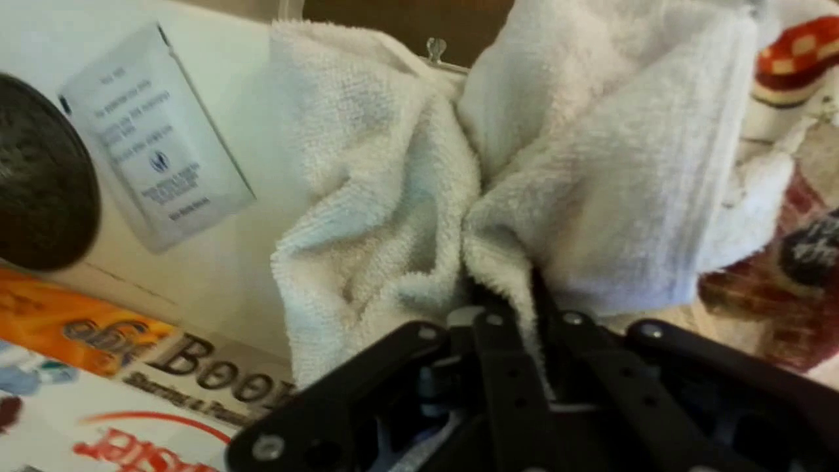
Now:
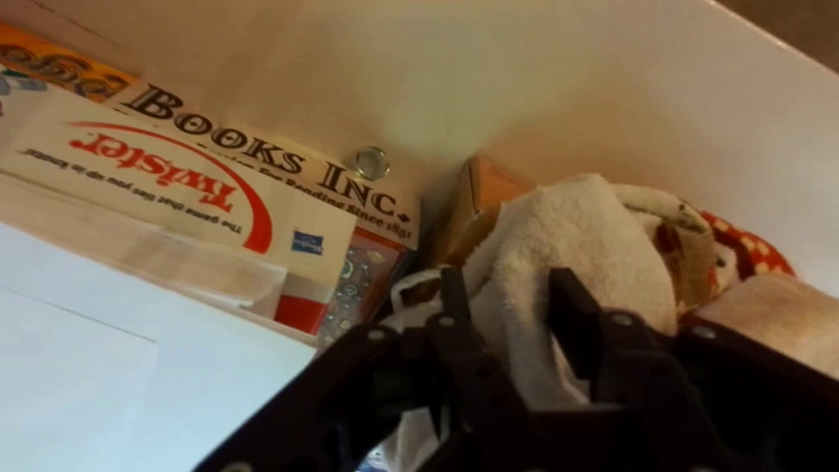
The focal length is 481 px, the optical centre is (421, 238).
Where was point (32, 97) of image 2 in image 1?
[58, 392]
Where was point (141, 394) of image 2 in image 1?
out of view
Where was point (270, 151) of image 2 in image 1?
hidden
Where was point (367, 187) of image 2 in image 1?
hidden
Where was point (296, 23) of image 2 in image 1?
hidden
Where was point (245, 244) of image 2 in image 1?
out of view
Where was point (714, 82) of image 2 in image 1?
out of view
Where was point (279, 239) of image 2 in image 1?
out of view
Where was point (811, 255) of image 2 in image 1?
out of view
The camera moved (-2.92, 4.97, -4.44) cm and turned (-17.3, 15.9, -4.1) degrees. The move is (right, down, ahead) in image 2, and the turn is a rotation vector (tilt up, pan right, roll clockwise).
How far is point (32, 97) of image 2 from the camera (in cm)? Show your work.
Same point in image 1: (58, 392)
Lens distortion: small
With the camera's turn undone = (58, 392) rotated by (17.3, -15.9, 4.1) degrees = (-194, 226)
Shift in x = -194 - 32 = -226 px
Pixels from centre = -194 - 421 = -615 px
Depth = (focal length * move right - pixels from centre * move ahead) / shift = (481 * (-2.92) - (-615) * (-4.44)) / (-226) = (-1404.52 - 2730.6) / (-226) = -4135.12 / (-226) = 18.3 cm
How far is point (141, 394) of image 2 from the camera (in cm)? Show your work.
Same point in image 1: out of view, so can't triangulate
Depth ≈ 18.9 cm
